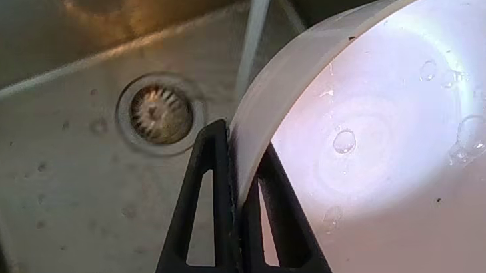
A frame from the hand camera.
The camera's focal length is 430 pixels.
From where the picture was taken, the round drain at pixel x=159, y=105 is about 56 centimetres away.
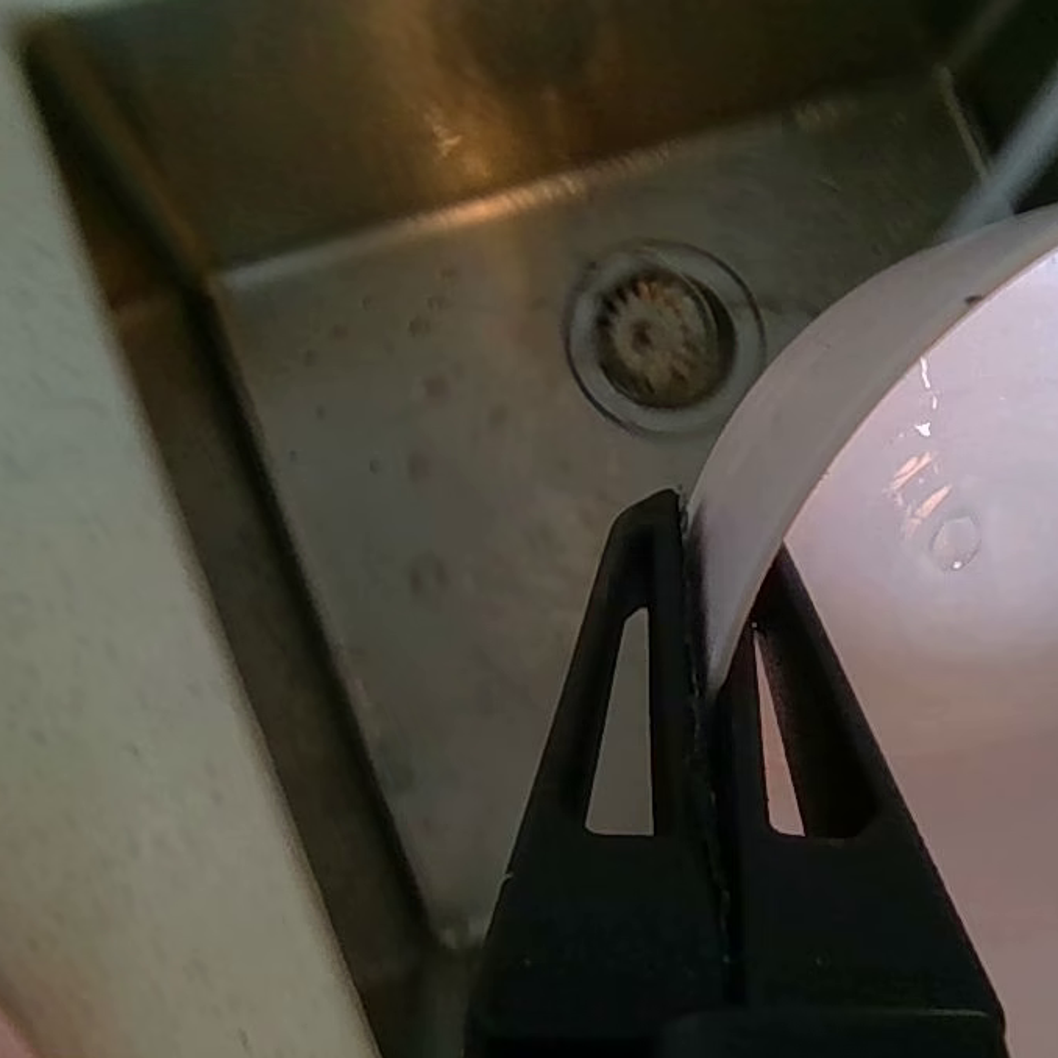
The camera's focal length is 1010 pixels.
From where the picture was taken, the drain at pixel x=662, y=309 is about 58 centimetres away.
